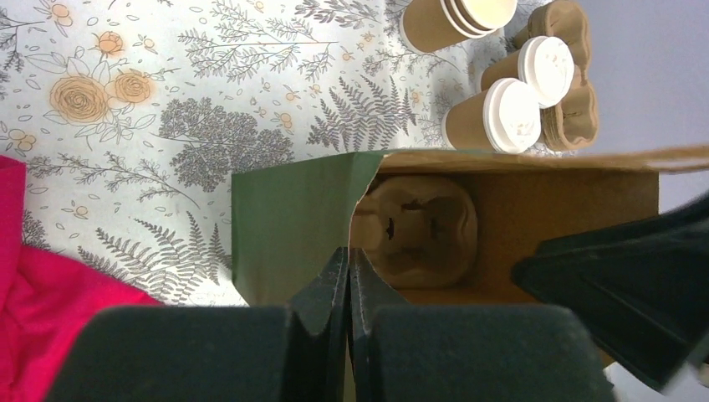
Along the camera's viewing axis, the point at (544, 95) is 18 inches out.
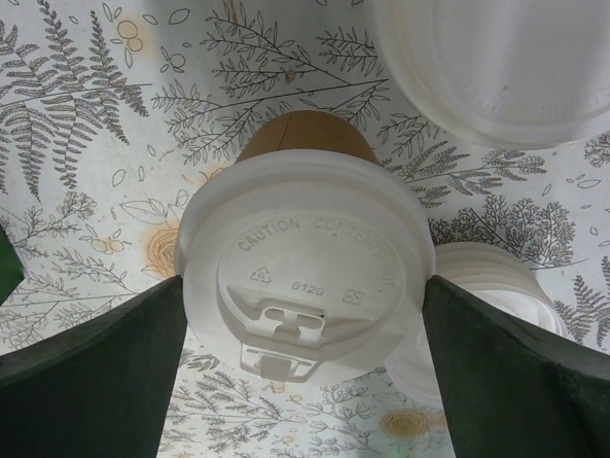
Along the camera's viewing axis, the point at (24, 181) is 9 inches out.
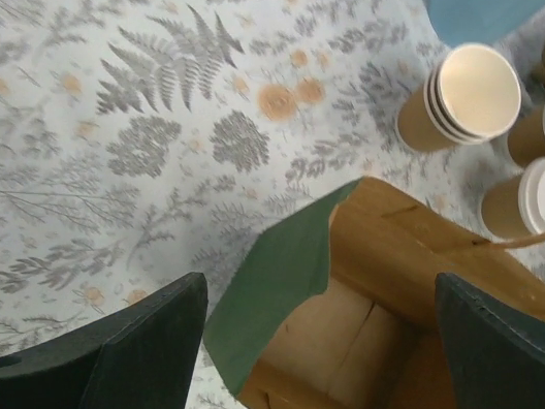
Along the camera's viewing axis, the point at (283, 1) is 19 inches out.
